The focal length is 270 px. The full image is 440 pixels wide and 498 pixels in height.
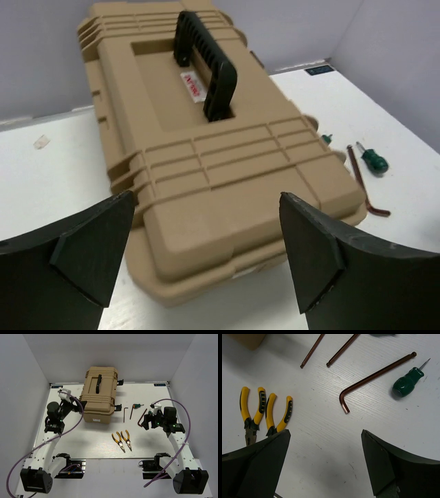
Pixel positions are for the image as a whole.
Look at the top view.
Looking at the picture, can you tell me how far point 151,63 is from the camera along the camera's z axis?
0.359 m

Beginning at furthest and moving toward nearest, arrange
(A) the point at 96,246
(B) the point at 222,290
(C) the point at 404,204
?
(C) the point at 404,204 > (B) the point at 222,290 > (A) the point at 96,246

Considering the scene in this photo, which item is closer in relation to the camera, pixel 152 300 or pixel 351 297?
pixel 351 297

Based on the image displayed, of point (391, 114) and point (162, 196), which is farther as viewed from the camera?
point (391, 114)

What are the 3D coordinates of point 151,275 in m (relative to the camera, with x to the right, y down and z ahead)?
(-0.050, 0.084, 0.209)

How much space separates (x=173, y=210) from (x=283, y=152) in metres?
0.123

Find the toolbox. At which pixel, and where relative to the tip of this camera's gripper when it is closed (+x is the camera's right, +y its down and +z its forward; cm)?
(227,207), offset (1.6, 1.6, 7.4)

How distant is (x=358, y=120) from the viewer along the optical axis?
70.4cm

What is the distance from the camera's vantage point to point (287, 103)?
318 millimetres

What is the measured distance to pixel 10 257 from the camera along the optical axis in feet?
0.204

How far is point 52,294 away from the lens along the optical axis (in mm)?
78

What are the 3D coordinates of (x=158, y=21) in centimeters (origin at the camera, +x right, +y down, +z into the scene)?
(-8.1, -21.4, 39.3)

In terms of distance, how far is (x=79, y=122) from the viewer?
0.540 m

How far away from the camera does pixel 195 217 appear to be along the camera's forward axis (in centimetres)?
21.4

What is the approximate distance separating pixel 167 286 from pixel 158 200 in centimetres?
6.6

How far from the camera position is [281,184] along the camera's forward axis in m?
0.245

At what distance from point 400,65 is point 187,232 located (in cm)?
82.3

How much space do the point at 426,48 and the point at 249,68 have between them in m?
0.613
